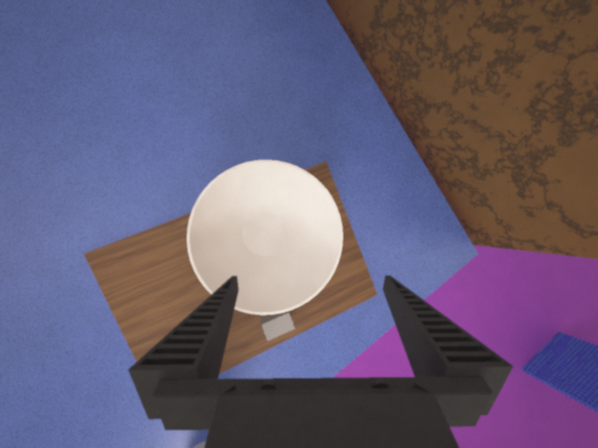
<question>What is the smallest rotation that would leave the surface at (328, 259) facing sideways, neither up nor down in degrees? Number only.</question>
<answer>26</answer>
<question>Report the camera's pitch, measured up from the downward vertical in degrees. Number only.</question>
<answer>11</answer>
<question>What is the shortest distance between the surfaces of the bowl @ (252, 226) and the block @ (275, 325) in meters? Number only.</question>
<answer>0.051</answer>
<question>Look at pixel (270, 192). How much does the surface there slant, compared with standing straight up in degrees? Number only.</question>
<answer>40</answer>
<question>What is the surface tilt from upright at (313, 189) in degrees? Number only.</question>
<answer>26</answer>
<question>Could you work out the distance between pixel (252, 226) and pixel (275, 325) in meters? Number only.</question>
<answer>0.193</answer>
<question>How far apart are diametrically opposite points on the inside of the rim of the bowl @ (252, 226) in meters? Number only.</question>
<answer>0.242</answer>
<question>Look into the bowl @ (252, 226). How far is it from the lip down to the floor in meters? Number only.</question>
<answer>0.106</answer>
